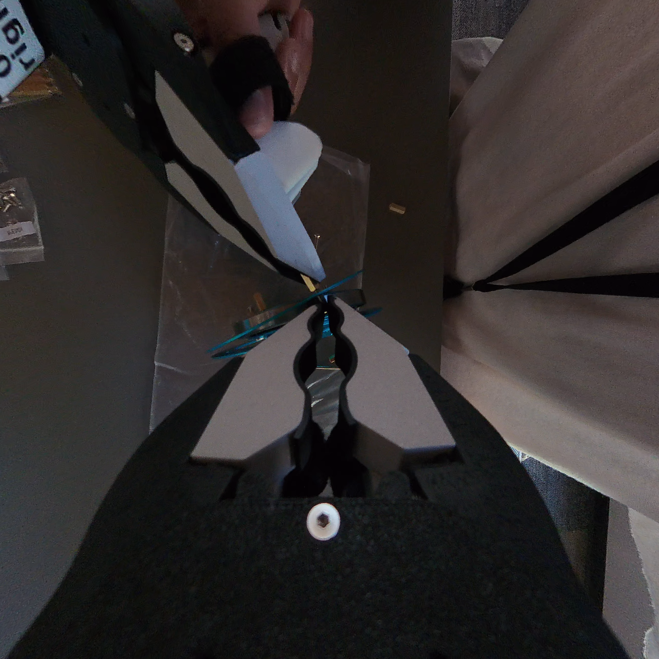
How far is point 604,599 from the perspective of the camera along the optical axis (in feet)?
4.003

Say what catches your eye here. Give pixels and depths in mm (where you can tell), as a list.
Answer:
- clear plastic sheet [199,271]
- loose brass standoff [396,208]: 265 mm
- dark table [89,321]: 226 mm

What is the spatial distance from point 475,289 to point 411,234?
0.265 ft

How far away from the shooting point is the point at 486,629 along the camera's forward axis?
0.127 ft

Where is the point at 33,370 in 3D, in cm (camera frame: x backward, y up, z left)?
(-22.1, -3.2, 23.6)

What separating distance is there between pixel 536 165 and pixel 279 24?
191 millimetres

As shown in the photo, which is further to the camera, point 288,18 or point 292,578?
point 288,18

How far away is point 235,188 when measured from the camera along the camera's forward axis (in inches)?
4.78

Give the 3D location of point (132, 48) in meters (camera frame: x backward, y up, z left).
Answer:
(-0.102, 0.104, 0.073)

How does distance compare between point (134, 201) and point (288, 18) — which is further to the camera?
point (134, 201)

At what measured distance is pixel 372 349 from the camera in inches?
3.90

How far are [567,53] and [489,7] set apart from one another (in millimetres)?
1486

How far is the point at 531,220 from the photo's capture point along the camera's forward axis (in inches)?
8.29

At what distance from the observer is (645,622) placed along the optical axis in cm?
107.1

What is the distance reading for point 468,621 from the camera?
0.039 m

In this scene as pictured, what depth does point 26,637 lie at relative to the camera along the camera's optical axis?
4.0 centimetres

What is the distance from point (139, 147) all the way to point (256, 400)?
15.6 centimetres

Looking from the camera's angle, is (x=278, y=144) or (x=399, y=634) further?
(x=278, y=144)
